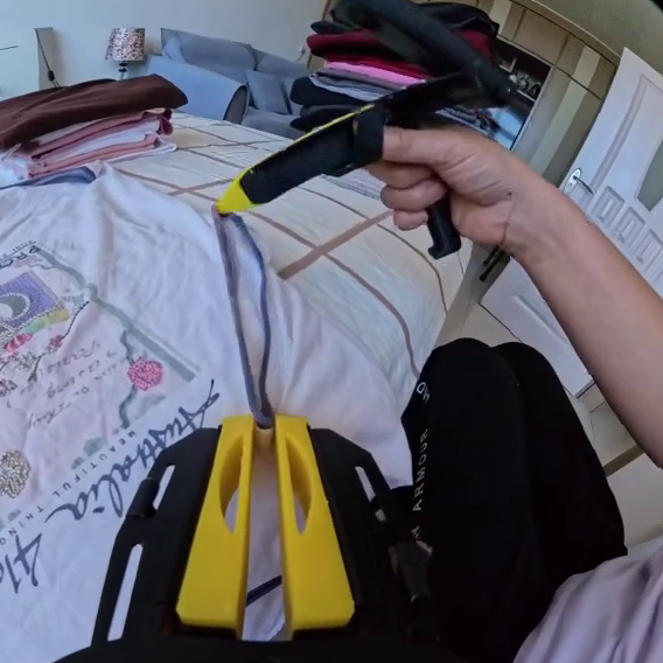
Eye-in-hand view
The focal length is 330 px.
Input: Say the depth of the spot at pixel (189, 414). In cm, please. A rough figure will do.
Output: 15 centimetres
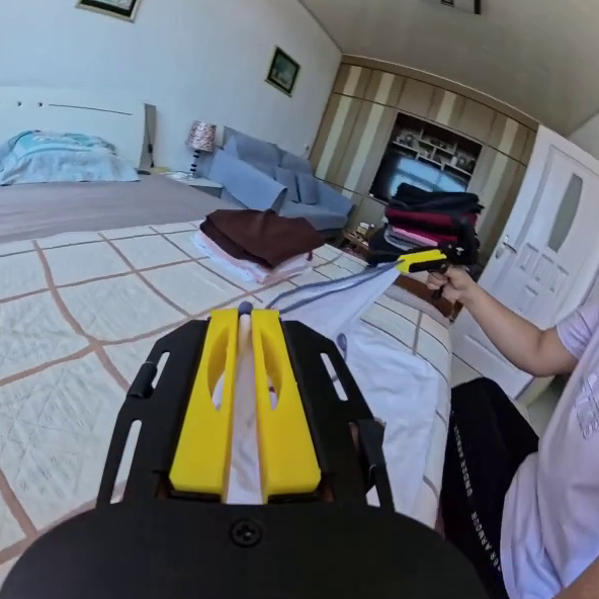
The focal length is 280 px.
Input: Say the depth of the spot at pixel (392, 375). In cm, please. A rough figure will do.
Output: 53 centimetres
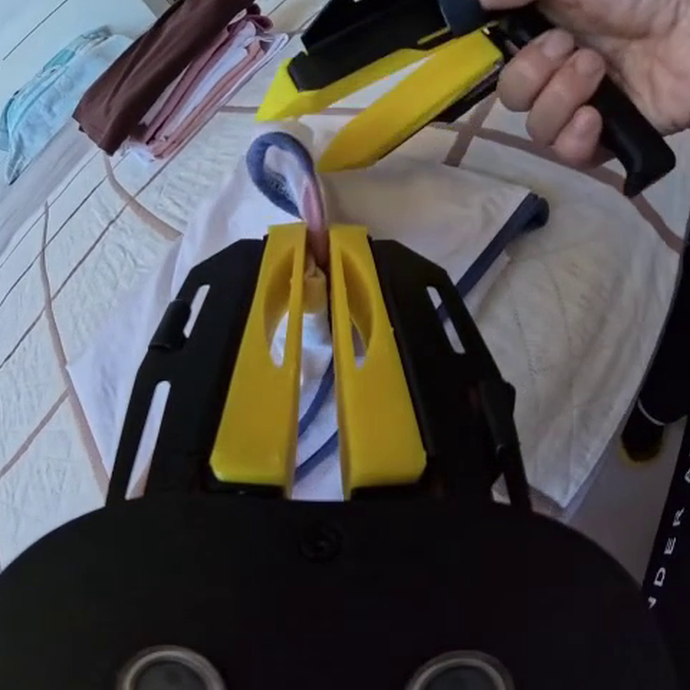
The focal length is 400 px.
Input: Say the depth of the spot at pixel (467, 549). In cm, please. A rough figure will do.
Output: 6 centimetres
